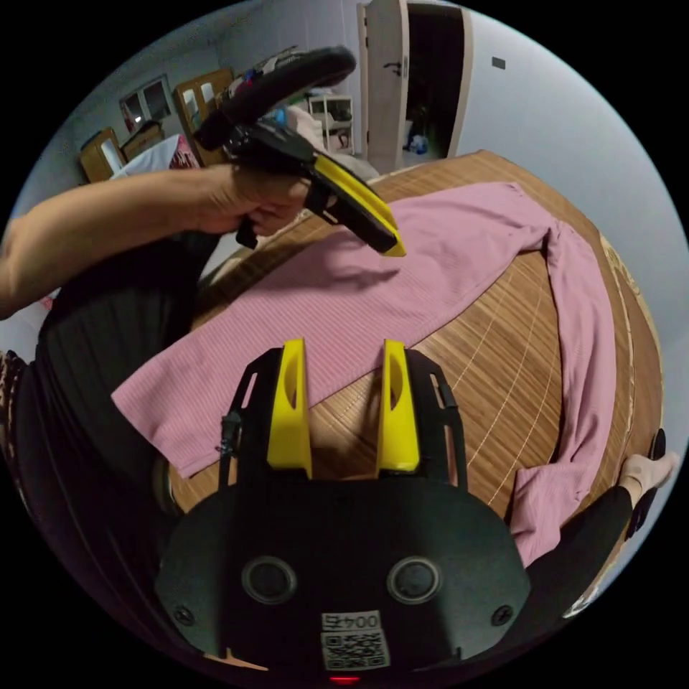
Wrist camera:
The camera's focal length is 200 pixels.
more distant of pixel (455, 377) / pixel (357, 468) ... pixel (455, 377)
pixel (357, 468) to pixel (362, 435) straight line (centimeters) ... 3.4
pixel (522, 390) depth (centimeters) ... 18.8
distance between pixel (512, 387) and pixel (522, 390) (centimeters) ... 1.8
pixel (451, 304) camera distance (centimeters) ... 23.2
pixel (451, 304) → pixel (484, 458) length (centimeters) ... 18.8
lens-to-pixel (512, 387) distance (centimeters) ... 19.2
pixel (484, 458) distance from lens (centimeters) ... 16.7
